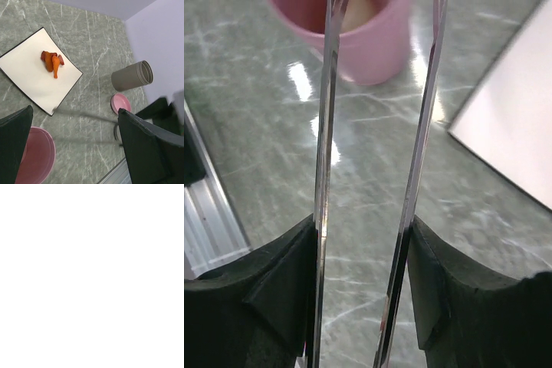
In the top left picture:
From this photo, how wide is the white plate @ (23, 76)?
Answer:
21.6 centimetres.
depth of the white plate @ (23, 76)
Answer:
43.2 centimetres.
